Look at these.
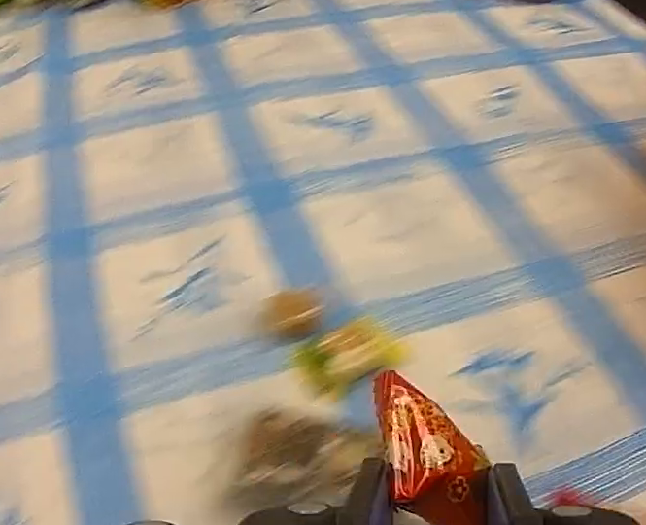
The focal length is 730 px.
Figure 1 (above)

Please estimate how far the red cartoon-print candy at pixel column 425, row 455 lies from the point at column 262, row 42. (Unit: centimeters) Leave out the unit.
47.1
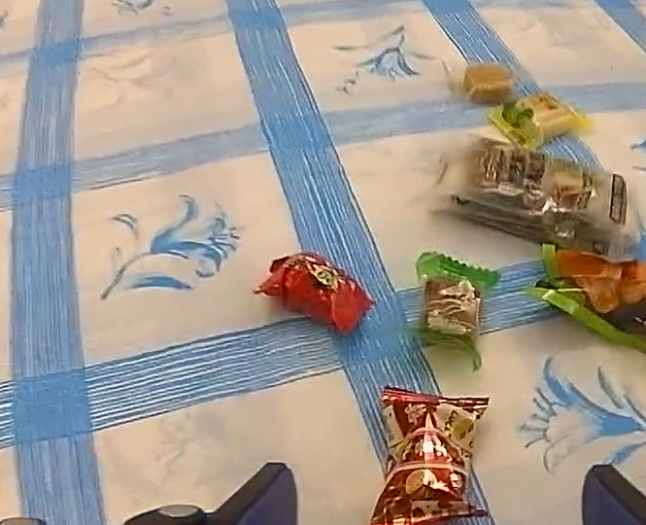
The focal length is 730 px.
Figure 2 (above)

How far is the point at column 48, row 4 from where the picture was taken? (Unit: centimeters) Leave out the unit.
41.6
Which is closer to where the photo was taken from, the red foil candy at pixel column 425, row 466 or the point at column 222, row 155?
red foil candy at pixel column 425, row 466
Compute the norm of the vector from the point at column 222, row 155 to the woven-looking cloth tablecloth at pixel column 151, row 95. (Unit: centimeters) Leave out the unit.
6.2
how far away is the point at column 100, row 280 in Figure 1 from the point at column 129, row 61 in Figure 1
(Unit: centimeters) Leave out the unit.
24.1
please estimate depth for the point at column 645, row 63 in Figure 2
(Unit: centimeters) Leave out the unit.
38.4
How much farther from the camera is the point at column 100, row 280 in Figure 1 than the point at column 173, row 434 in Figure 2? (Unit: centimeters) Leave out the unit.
13.1
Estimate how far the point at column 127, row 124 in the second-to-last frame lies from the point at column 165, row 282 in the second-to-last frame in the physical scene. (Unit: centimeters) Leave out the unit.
15.7
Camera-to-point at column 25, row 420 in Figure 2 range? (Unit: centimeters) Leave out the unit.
23.0
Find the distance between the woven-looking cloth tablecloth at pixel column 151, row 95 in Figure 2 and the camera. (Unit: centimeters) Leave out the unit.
34.8
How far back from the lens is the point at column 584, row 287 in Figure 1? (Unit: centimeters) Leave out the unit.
35.2
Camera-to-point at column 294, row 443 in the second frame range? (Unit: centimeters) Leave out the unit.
22.7
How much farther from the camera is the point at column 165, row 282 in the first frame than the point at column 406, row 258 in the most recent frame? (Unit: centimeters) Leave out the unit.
7.9
